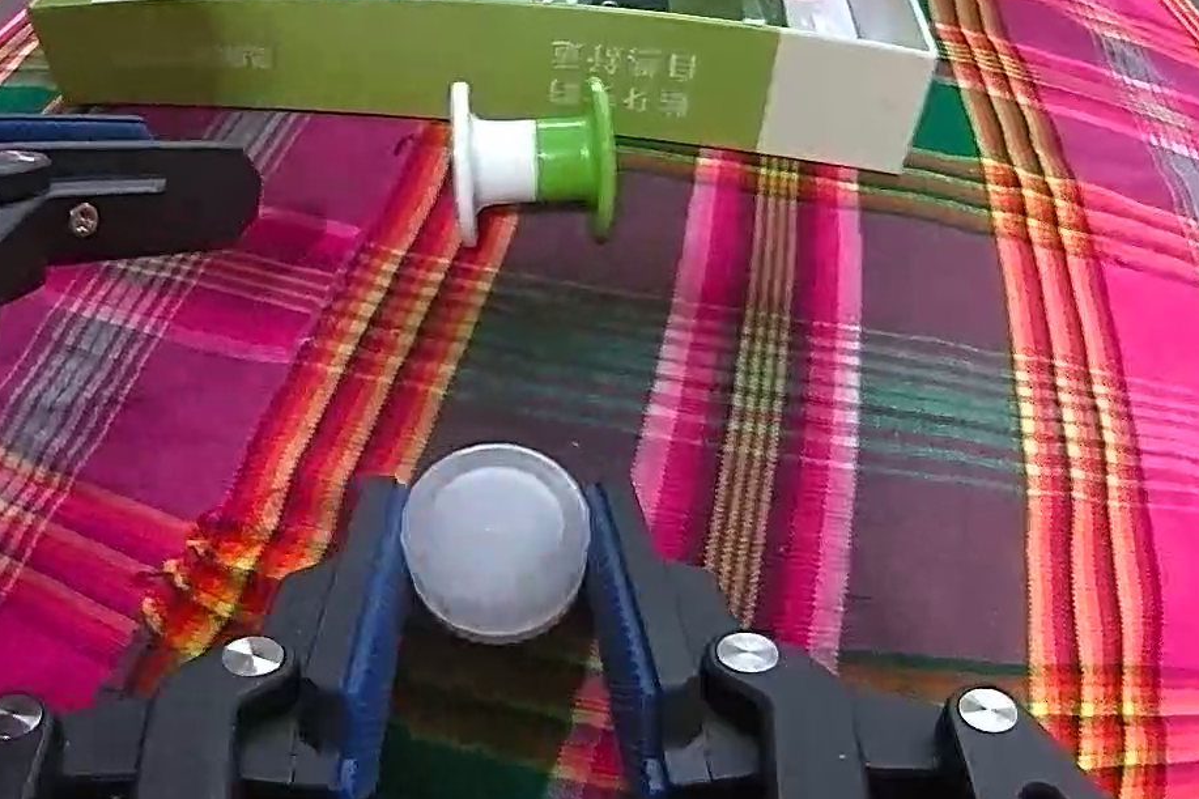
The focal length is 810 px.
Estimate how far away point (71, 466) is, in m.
0.14
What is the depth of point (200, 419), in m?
0.14
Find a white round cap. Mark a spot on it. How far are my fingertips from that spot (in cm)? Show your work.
Where the fingertips would meet: at (495, 521), depth ≈ 12.9 cm
White round cap: at (496, 557), depth ≈ 11.0 cm
Ahead = object depth − fingertip depth = 11.0 − 12.9 = -1.9 cm
Right of the fingertips ≈ 0.0 cm
Down from the fingertips ≈ 0.0 cm
Distance = √(ahead² + right² + down²) = √((-1.9)² + 0.0² + 0.0²) = 1.9 cm
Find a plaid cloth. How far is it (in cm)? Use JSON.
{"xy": [1149, 404], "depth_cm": 12.8}
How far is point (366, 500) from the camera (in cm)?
11.0
